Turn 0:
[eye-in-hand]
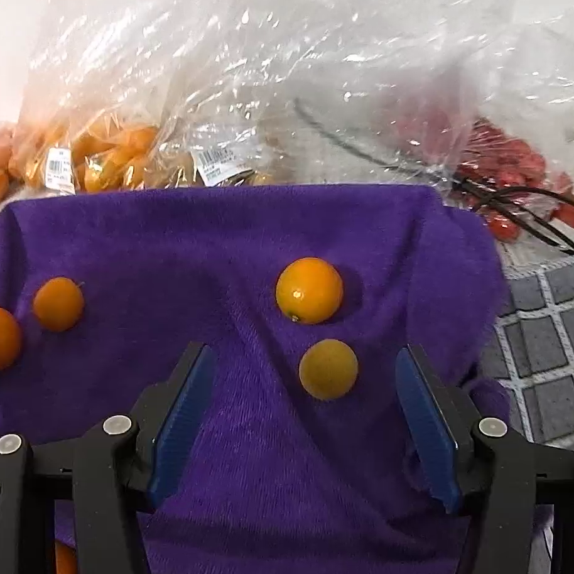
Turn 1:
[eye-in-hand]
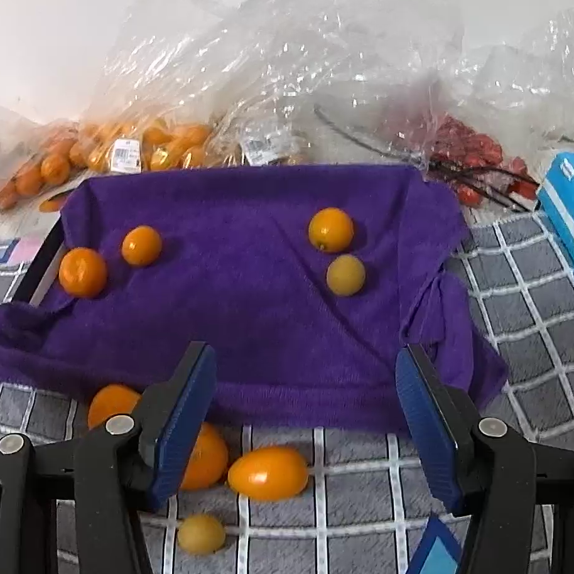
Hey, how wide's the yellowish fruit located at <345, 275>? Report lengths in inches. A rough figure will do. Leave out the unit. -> 1
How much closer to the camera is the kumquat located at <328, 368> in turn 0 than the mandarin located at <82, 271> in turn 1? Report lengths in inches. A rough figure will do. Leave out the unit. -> 4
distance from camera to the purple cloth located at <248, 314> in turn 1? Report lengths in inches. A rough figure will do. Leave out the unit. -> 10
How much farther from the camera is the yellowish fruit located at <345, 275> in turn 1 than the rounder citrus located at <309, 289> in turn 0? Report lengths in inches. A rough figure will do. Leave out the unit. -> 3
